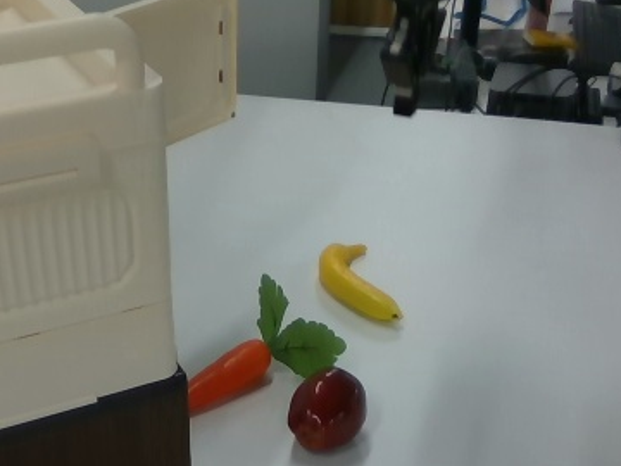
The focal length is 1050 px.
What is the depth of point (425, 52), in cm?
104.7
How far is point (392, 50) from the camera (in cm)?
101.4
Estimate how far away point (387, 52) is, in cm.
101.5
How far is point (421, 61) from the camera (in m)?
1.051
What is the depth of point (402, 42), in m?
1.013
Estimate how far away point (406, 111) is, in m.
1.094
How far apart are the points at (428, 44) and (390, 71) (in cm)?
5.6
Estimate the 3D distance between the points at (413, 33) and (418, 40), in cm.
2.0
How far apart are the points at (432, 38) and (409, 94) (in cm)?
5.7
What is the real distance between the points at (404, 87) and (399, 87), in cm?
0.6
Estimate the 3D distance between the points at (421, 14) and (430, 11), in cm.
2.8
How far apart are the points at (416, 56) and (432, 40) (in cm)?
2.2
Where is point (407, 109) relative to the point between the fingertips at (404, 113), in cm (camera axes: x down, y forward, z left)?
0.1, -1.9, 0.0
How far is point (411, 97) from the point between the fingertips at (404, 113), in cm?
2.4
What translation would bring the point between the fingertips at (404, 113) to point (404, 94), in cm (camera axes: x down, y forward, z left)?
-1.3, -2.5, 0.5
